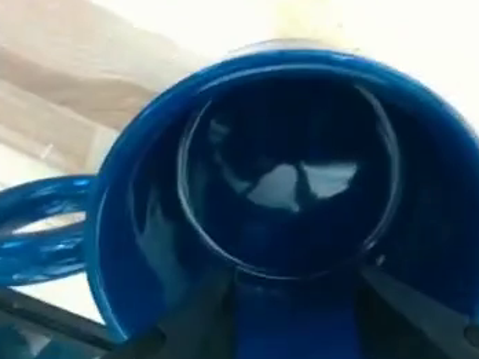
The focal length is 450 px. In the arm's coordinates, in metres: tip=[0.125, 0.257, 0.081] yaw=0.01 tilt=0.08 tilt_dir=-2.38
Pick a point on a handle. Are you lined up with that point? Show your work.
Handle: at (0, 257)
Spot straight below the gripper: (302, 197)
Gap right in the image ≈ -0.082 m
Gap up in the image ≈ 0.000 m
Image right, in the arm's axes = (cos(yaw), sin(yaw)) = (cos(0.01), sin(0.01)) = (1.000, 0.010)
Image up, in the arm's axes = (-sin(yaw), cos(yaw)) = (-0.010, 1.000)
Move = gap right × image right + gap up × image up = -0.082 × (1.000, 0.010) + 0.000 × (-0.010, 1.000) = (-0.082, -0.001) m
Target = tip + move = (0.125, 0.257) + (-0.082, -0.001) = (0.043, 0.256) m
Length of the move = √((-0.082)² + (-0.001)²) = 0.082 m
Lined up (within 0.02 m)? 0.082 ≥ 0.02, so no
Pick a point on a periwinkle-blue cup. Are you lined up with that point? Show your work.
Periwinkle-blue cup: at (297, 169)
Spot straight below the gripper: (302, 197)
Gap right in the image ≈ -0.002 m
Gap up in the image ≈ 0.009 m
Image right, in the arm's axes = (cos(yaw), sin(yaw)) = (cos(0.01), sin(0.01)) = (1.000, 0.010)
Image up, in the arm's axes = (-sin(yaw), cos(yaw)) = (-0.010, 1.000)
Move = gap right × image right + gap up × image up = -0.002 × (1.000, 0.010) + 0.009 × (-0.010, 1.000) = (-0.002, 0.009) m
Target = tip + move = (0.125, 0.257) + (-0.002, 0.009) = (0.123, 0.266) m
Length of the move = √((-0.002)² + 0.009²) = 0.009 m
Lined up (within 0.02 m)? 0.009 < 0.02, so yes
